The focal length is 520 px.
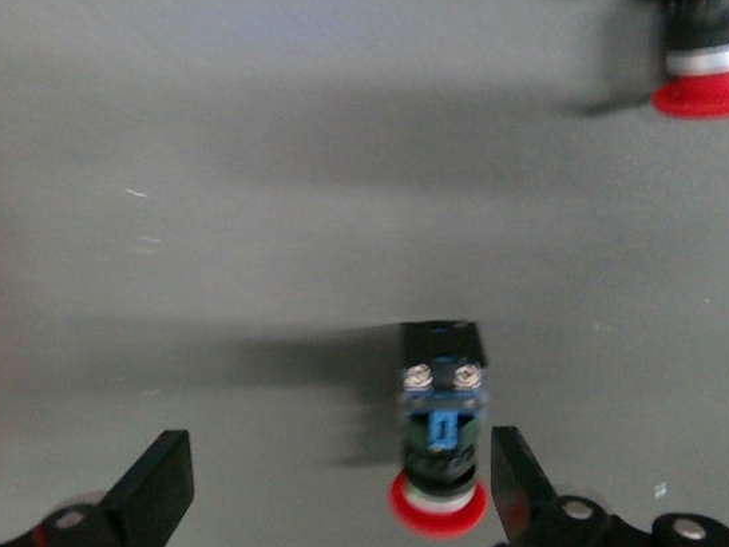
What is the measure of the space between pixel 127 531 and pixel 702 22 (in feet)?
0.597

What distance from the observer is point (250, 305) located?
0.190 m

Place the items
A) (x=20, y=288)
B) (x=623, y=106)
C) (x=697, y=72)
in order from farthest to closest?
(x=20, y=288) > (x=623, y=106) > (x=697, y=72)

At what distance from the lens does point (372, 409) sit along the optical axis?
0.714 feet

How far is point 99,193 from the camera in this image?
16.7 centimetres

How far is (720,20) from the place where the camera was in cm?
12.4

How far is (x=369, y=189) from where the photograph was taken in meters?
0.170

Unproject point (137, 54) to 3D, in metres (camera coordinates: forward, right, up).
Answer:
(0.147, -0.065, 0.063)

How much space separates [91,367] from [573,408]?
197mm

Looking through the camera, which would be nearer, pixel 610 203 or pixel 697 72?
pixel 697 72

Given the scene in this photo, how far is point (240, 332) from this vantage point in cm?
19.5

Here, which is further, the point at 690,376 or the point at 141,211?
the point at 690,376

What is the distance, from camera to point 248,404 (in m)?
0.213

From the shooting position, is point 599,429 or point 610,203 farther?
point 599,429

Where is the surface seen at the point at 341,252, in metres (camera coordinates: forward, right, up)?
(0.181, -0.008, 0.008)

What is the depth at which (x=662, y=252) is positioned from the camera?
0.186 meters

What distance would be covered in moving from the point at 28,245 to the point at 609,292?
207mm

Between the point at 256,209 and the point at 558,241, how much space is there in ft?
0.346

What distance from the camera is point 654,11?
0.482 ft

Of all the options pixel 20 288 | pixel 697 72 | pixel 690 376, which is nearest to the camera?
pixel 697 72

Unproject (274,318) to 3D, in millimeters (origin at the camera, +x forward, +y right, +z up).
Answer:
(193, -33, -17)

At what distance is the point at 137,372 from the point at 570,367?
17.3cm

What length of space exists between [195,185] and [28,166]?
0.051 m
